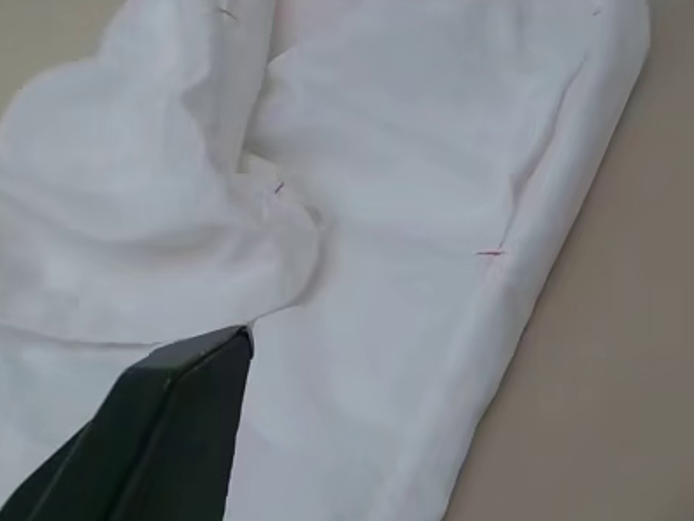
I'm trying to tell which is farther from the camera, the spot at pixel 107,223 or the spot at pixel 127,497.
spot at pixel 107,223
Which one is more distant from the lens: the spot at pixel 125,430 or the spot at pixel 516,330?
spot at pixel 516,330
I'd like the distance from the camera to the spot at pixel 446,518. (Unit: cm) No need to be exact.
19
